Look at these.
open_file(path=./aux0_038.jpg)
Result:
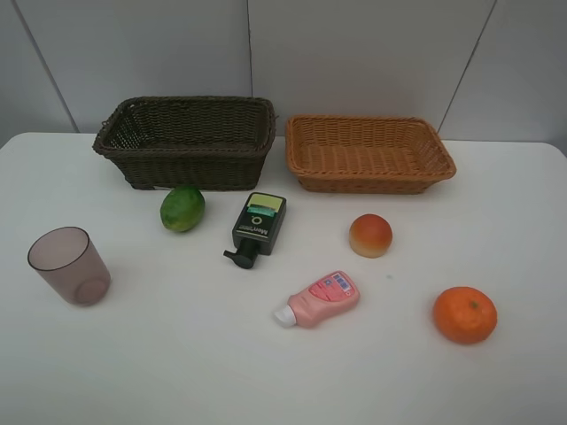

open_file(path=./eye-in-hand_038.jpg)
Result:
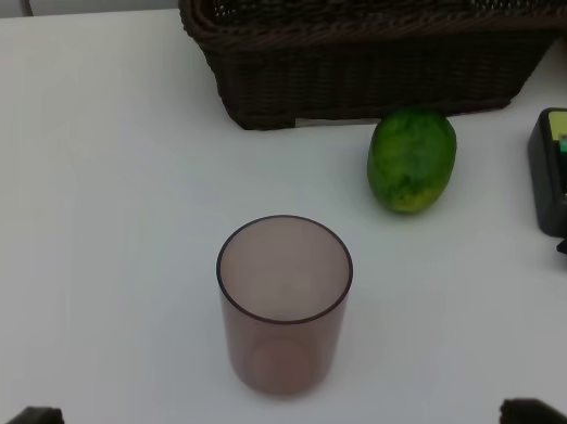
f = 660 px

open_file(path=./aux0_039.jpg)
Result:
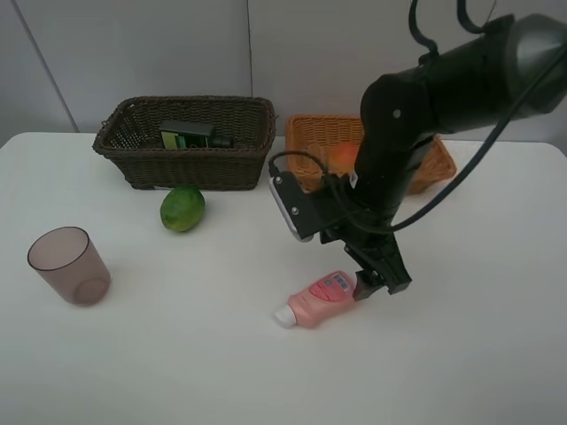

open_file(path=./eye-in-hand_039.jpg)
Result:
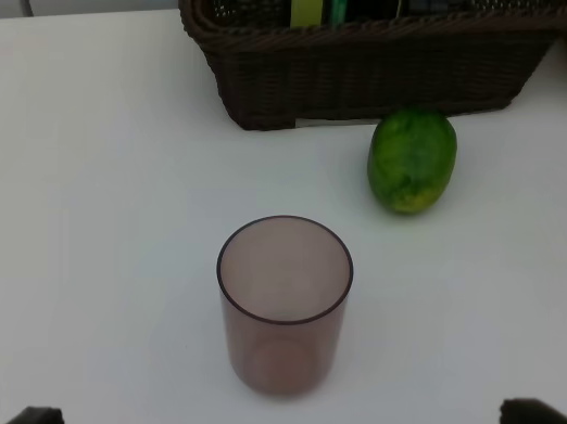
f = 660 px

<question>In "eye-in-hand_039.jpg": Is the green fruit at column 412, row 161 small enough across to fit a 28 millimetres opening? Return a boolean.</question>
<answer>False</answer>
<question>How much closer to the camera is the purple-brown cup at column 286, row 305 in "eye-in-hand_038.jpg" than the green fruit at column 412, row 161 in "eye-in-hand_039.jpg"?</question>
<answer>59 millimetres.</answer>
